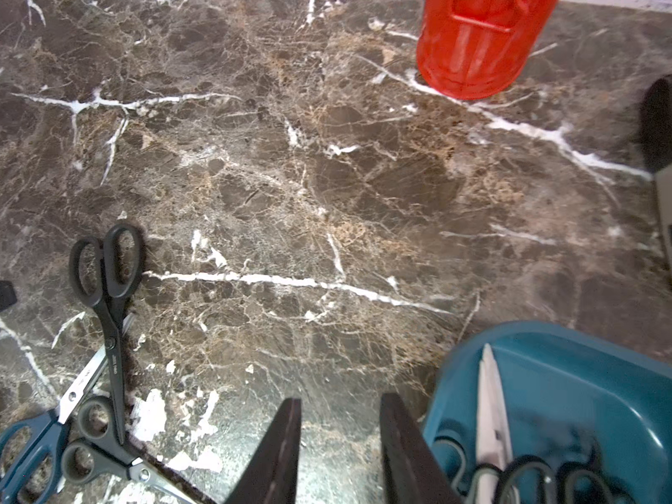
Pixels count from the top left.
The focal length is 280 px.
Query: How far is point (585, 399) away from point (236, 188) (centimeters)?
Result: It's about 30.6 cm.
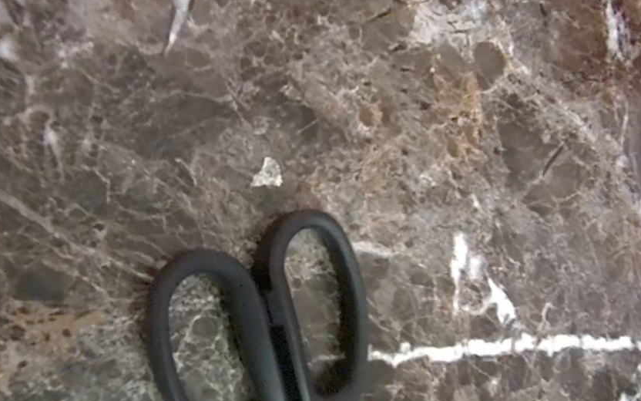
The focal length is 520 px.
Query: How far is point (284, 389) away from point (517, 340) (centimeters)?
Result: It's about 11.3 cm.
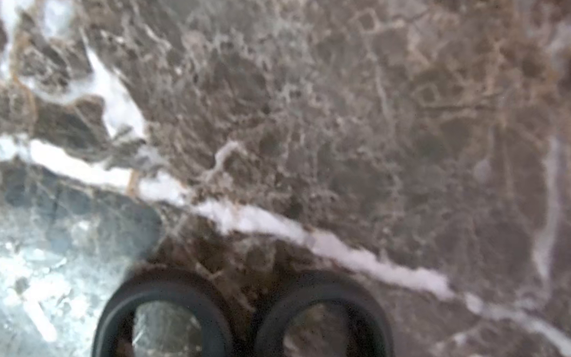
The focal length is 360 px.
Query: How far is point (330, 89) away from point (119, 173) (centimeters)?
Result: It's about 5.2 cm.
